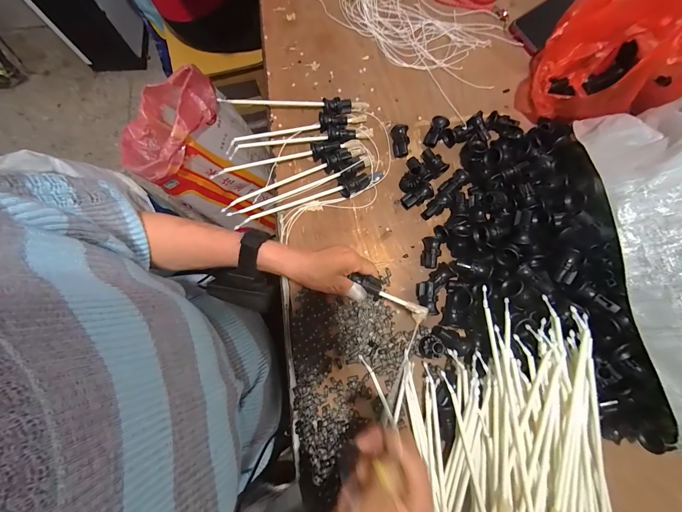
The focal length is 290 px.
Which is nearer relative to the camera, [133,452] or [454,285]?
[133,452]

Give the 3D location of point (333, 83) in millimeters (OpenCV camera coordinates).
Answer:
(-14, -306, 512)

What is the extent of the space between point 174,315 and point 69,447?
102 mm

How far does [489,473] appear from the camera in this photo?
1.110 feet

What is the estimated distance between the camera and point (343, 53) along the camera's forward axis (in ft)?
1.73

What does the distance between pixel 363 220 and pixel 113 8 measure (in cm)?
132.8

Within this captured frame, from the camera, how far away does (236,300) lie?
1.110ft

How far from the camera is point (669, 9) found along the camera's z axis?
405 millimetres

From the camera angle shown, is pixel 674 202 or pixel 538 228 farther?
pixel 538 228

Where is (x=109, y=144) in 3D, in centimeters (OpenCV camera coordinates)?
(-97.2, -46.8, 121.2)

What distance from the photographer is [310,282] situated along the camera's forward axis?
1.123ft

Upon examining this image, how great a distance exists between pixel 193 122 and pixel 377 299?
1.868ft

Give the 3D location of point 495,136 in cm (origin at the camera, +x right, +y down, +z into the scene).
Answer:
(26.6, -20.5, 49.7)

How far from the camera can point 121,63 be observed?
1217mm

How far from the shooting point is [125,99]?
3.942 ft

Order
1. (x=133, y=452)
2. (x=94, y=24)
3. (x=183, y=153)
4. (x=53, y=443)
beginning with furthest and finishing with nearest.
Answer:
(x=94, y=24) > (x=183, y=153) > (x=133, y=452) > (x=53, y=443)

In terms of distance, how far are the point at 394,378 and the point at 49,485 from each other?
352 millimetres

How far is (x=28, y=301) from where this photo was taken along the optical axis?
6.45 inches

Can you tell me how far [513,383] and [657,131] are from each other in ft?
1.24

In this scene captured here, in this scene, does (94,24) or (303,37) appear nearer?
(303,37)

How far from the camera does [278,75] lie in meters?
0.52

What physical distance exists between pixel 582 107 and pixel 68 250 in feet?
2.12

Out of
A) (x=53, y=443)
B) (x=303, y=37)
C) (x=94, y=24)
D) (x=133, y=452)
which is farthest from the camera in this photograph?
(x=94, y=24)
